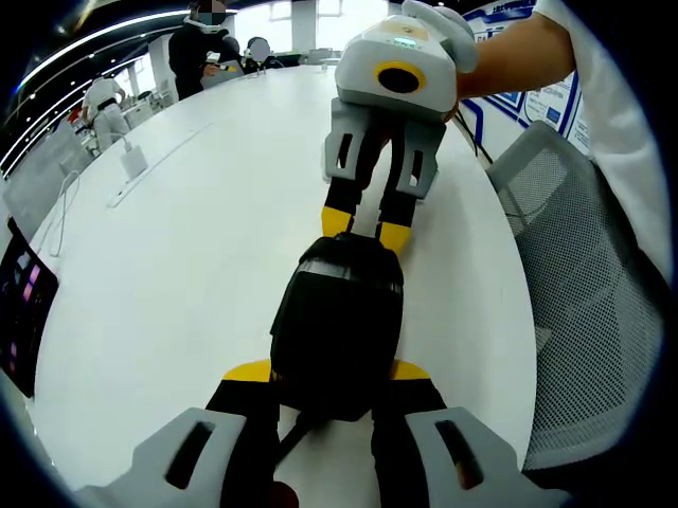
Q: Estimate the distance from the camera to the tape measure located at (340, 323). I need it in millimetres.
A: 68 millimeters.
Q: Work out how far pixel (497, 120) is from the camera's viewpoint. I need it in millimetres.
A: 1727 millimeters.
Q: Estimate the true distance between pixel (224, 101) and the tape measure located at (340, 323). I need it in millimetres.
A: 809 millimeters.
Q: Tell me the distance from the camera to pixel (259, 213). I need it in millimetres.
A: 214 millimeters.
Q: So how far away from us is pixel (224, 101) in this picture (millimetres)?
A: 546 millimeters.
Q: What's the distance from my viewpoint to pixel (436, 204) (millimetres)?
A: 235 millimeters.
